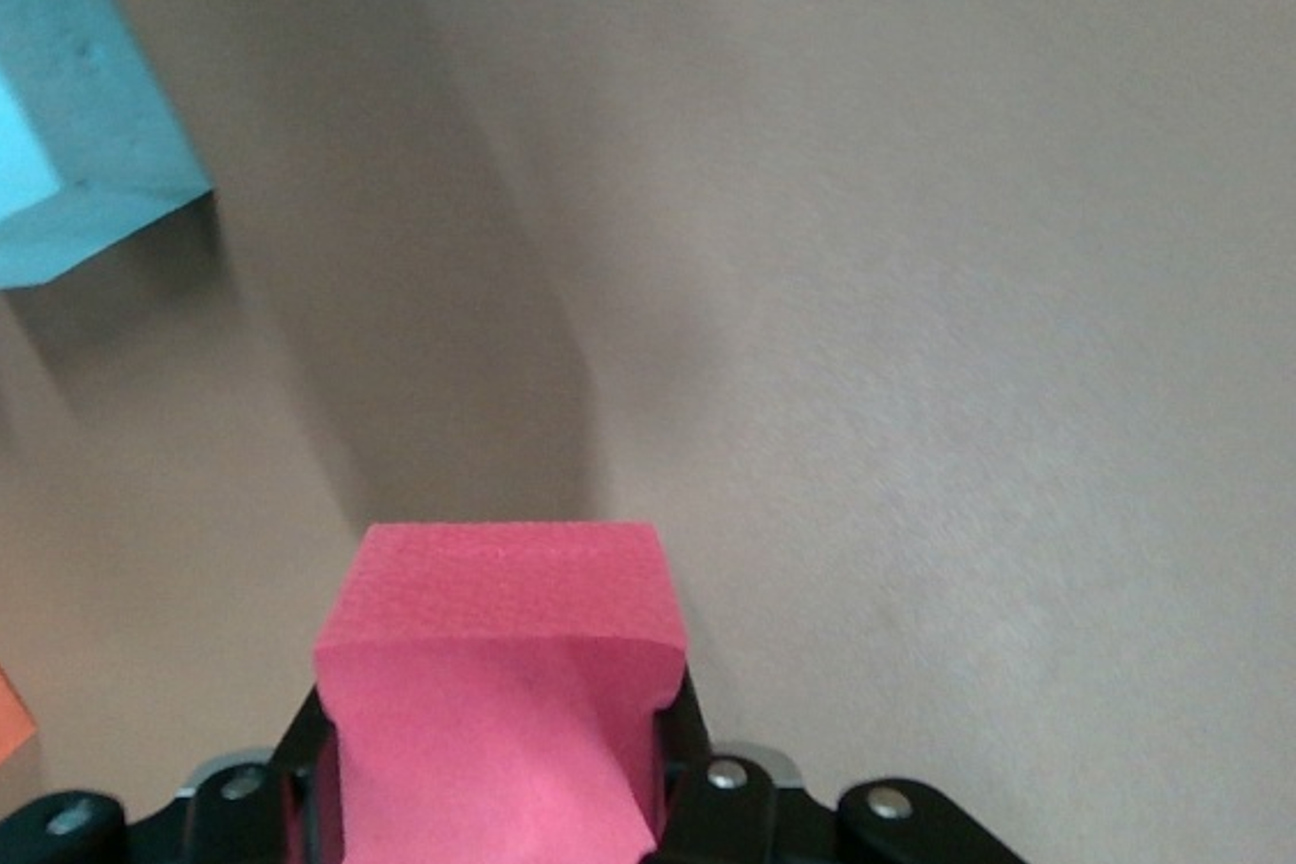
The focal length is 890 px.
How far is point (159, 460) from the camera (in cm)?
25.2
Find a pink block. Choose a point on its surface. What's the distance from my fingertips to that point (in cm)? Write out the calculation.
Where the fingertips would meet: pixel (507, 692), depth ≈ 16.4 cm
Pink block: pixel (502, 662), depth ≈ 13.0 cm
Ahead = object depth - fingertip depth = 13.0 - 16.4 = -3.4 cm
Right of the fingertips ≈ 0.1 cm
Down from the fingertips ≈ -1.7 cm
Distance = √(ahead² + right² + down²) = √((-3.4)² + 0.1² + (-1.7)²) = 3.8 cm
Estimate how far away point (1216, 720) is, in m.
0.227
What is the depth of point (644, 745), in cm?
13.3
